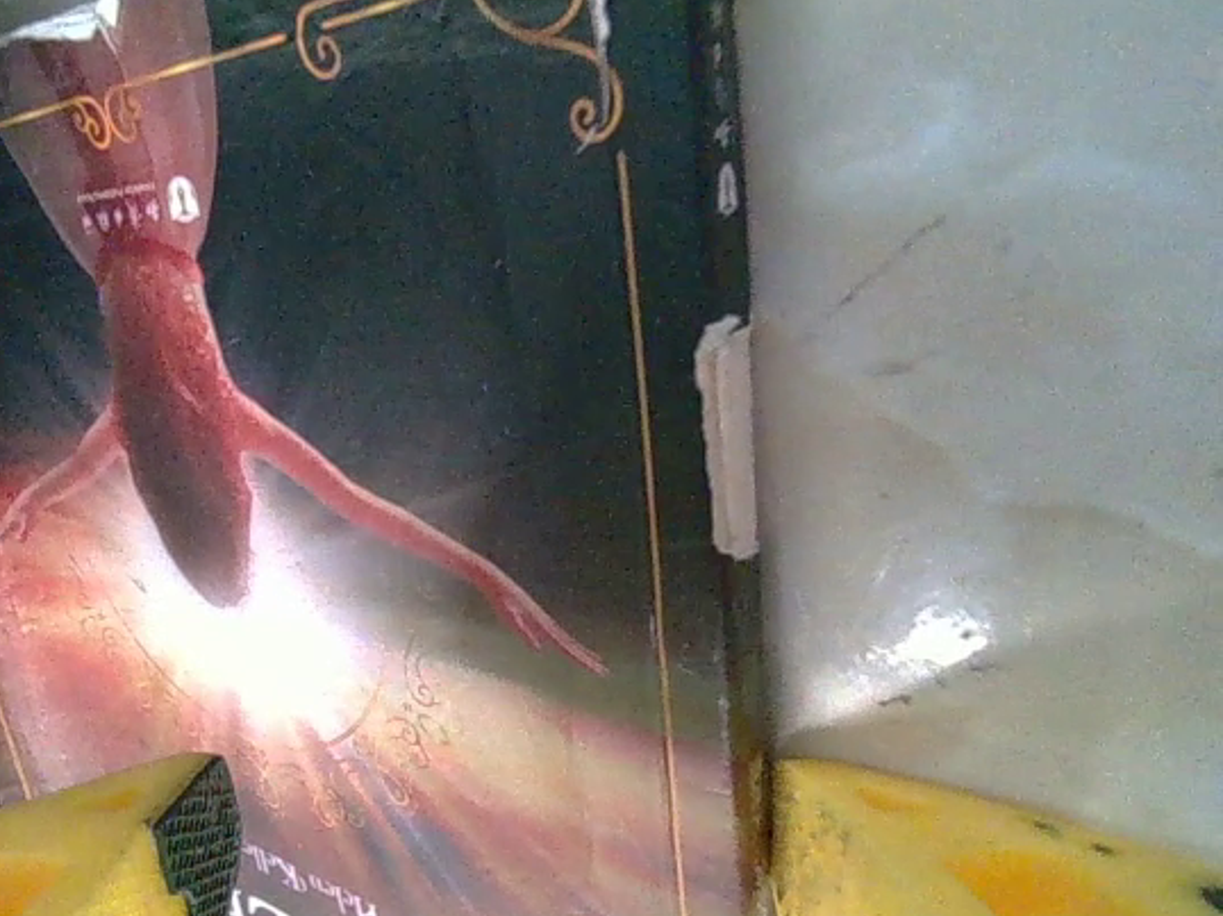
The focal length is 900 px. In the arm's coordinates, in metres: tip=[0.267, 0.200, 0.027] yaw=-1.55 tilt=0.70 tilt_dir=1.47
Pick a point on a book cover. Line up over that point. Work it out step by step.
Book cover: pixel (271, 301)
Going straight down, the gripper lands at: (519, 782)
Offset right in the picture ≈ -0.031 m
Offset up in the picture ≈ 0.049 m
Picture right, in the arm's axes = (cos(yaw), sin(yaw)) = (cos(-1.55), sin(-1.55)) = (0.021, -1.000)
Picture up, in the arm's axes = (-sin(yaw), cos(yaw)) = (1.000, 0.021)
Move = offset right × picture right + offset up × picture up = -0.031 × (0.021, -1.000) + 0.049 × (1.000, 0.021) = (0.048, 0.032) m
New position = tip + move = (0.267, 0.200) + (0.048, 0.032) = (0.315, 0.232) m
Distance to move = √(0.048² + 0.032²) = 0.058 m
Lined up to begin with (within 0.02 m)? 0.058 ≥ 0.02, so no
